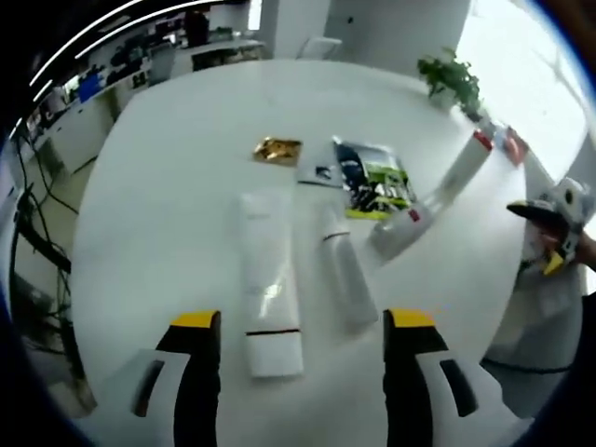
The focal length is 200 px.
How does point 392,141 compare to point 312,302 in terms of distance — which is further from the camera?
point 392,141

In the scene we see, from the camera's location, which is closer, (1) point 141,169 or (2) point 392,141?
(1) point 141,169

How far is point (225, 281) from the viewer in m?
0.171

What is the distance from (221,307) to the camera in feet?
0.514

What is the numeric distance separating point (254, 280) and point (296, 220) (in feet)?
0.294

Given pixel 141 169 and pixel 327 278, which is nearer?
pixel 327 278

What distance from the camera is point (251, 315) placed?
13.1 cm

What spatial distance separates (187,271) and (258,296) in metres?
0.087

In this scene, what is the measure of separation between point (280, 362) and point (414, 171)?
1.110 feet

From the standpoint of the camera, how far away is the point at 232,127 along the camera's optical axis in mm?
312

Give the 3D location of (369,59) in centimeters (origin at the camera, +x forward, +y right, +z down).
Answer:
(210.1, 99.4, -246.5)

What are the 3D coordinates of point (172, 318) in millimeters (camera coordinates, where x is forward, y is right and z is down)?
(142, -122, 89)

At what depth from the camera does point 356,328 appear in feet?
0.524

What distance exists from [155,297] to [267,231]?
0.448ft

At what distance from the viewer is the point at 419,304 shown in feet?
0.575

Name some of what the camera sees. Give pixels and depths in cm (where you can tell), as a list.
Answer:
- green-and-black box (377, 182): 26.2 cm
- potted plant (452, 79)
- white table (168, 214): 20.1 cm
- gold packet (277, 149): 28.0 cm
- slimmer grey-white tube (343, 270): 16.0 cm
- bottle (466, 163): 21.4 cm

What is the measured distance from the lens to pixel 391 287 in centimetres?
18.5

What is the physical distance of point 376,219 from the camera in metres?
0.229
